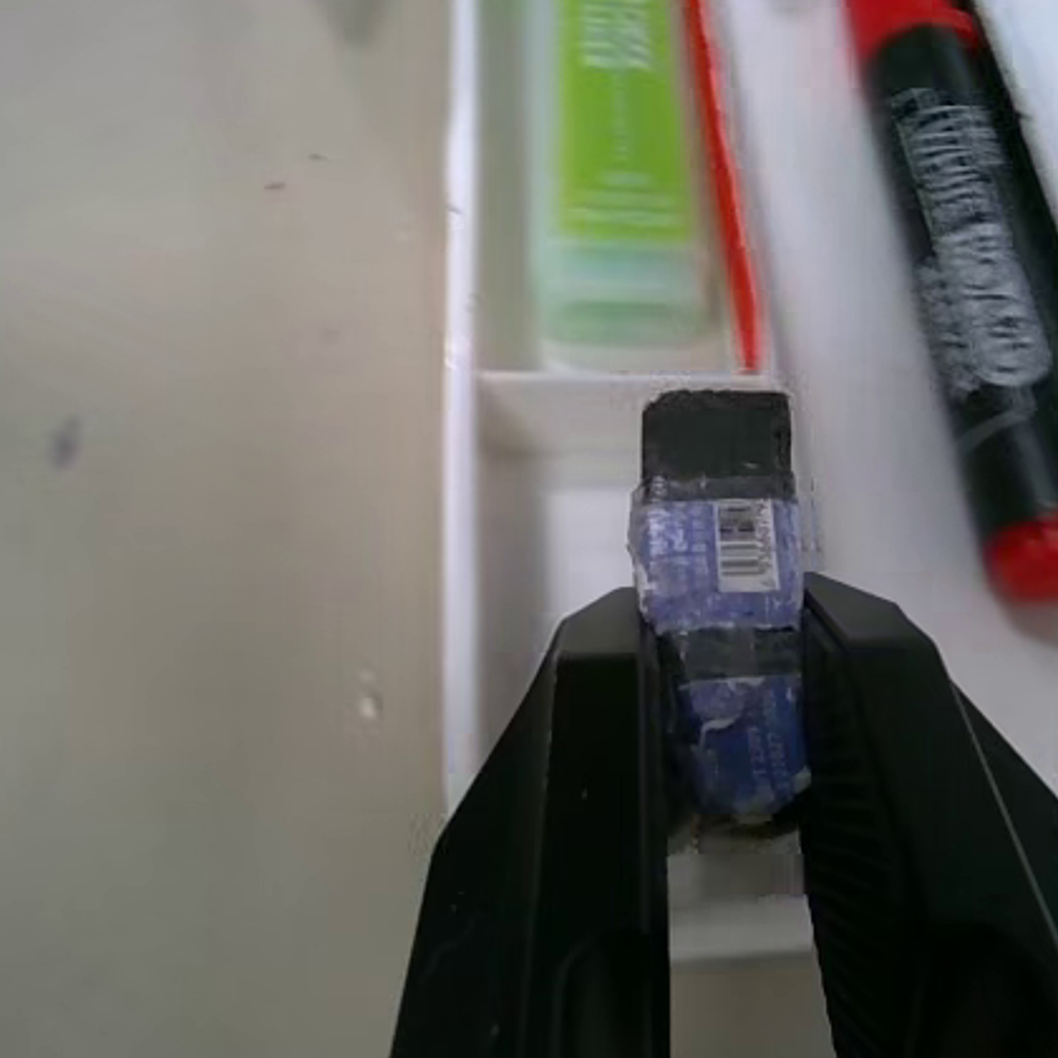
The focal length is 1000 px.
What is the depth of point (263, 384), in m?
0.14
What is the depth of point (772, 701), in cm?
8.3
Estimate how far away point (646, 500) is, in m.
0.10
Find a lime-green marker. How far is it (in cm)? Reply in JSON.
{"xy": [618, 217], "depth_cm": 13.2}
